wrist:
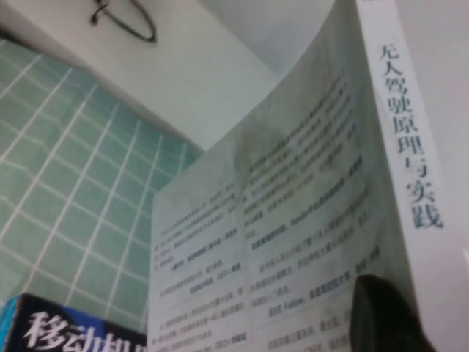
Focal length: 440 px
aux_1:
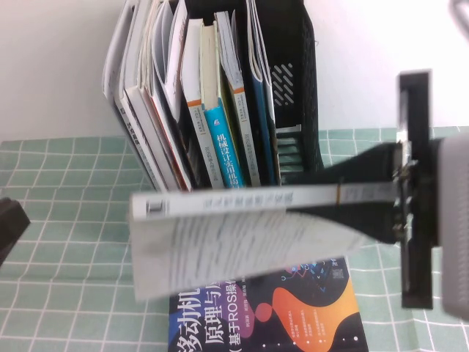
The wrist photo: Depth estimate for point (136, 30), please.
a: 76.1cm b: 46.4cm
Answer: a: 76.1cm
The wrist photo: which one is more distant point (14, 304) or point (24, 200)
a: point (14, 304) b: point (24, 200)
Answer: b: point (24, 200)
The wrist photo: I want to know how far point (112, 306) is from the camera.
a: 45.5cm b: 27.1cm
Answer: a: 45.5cm
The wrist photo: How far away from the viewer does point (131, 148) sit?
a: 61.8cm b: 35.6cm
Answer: a: 61.8cm
